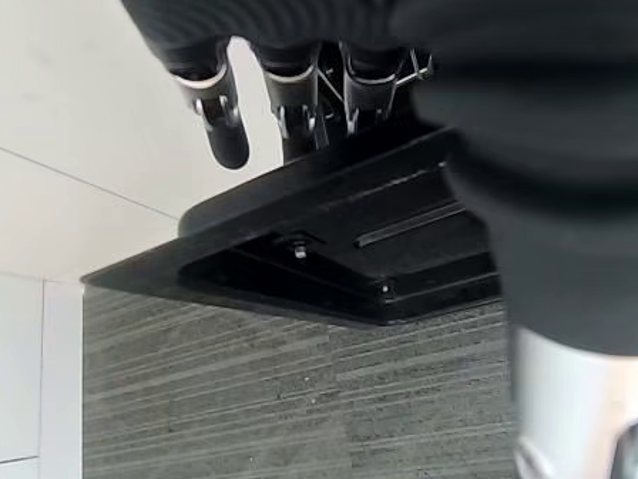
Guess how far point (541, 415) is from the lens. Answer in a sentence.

The estimated depth of point (541, 415) from the camera is 6.9 cm.

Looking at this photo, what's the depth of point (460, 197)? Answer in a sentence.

The z-distance from the camera to point (460, 197) is 6.4 cm.

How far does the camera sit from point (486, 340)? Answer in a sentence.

The camera is separated from point (486, 340) by 63.8 cm.

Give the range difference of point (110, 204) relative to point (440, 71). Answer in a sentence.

How much farther point (110, 204) is than point (440, 71) from the camera: 70.3 cm.

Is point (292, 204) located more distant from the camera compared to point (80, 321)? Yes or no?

no

